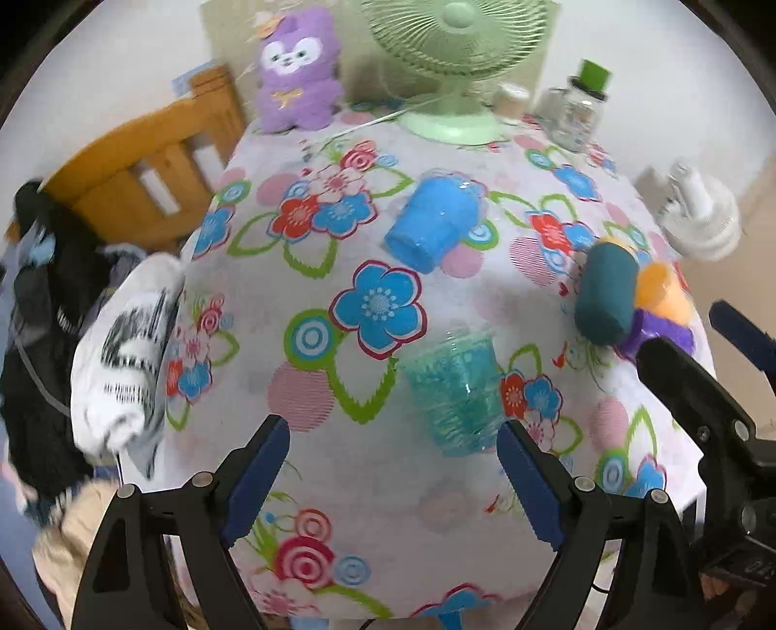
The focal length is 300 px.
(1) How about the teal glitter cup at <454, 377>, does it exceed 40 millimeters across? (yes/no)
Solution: yes
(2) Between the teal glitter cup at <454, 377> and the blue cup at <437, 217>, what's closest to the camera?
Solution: the teal glitter cup
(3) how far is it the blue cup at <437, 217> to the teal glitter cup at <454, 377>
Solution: 13.7 centimeters
